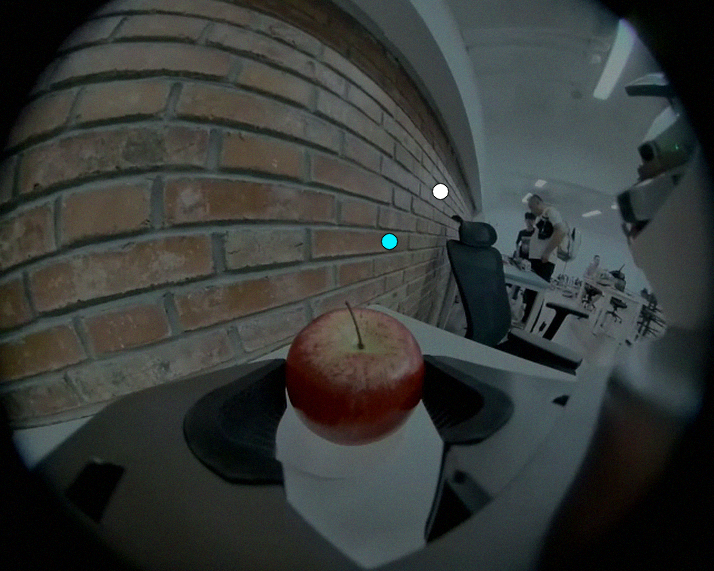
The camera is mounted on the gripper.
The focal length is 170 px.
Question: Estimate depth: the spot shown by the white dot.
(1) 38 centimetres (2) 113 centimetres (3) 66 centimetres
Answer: 3

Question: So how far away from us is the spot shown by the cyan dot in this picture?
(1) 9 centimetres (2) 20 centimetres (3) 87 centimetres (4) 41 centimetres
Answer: 4

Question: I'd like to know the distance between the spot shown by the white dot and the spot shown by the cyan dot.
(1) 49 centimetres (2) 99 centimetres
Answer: 1

